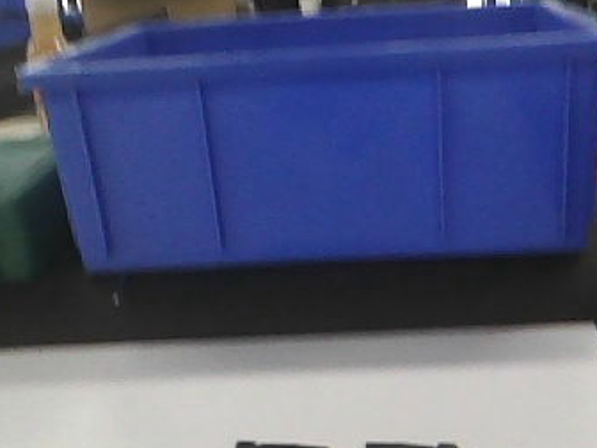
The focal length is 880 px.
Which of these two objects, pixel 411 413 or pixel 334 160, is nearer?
pixel 411 413

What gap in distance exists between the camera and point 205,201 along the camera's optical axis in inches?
29.36

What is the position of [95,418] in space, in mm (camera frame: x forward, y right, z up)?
(625, -143, -138)

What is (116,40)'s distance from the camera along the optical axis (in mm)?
932

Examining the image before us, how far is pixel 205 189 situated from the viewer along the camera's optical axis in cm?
74.1

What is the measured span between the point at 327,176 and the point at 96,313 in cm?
22.5

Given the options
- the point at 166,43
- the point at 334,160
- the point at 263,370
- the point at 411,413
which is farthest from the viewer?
the point at 166,43

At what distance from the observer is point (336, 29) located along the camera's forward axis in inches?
39.60

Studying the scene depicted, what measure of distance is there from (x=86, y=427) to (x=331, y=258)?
0.819 feet

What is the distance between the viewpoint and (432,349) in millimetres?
675

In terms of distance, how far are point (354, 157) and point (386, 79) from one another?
0.069 m

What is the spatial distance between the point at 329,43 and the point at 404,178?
1.113 feet

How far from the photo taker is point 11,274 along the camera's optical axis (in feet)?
2.553

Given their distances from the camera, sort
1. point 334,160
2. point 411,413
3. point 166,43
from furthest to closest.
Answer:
point 166,43 > point 334,160 > point 411,413

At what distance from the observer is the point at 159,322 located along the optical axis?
737mm

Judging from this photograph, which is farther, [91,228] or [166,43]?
[166,43]

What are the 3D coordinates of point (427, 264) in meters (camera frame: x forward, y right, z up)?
(0.747, 0.110, -0.034)

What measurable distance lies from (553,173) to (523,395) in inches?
7.90

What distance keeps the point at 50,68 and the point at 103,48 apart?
0.509 ft

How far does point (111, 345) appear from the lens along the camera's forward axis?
737 millimetres

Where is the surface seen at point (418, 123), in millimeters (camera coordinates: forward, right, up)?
(703, 96, 80)

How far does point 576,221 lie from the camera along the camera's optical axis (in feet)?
2.344

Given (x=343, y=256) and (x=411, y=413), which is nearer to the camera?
(x=411, y=413)
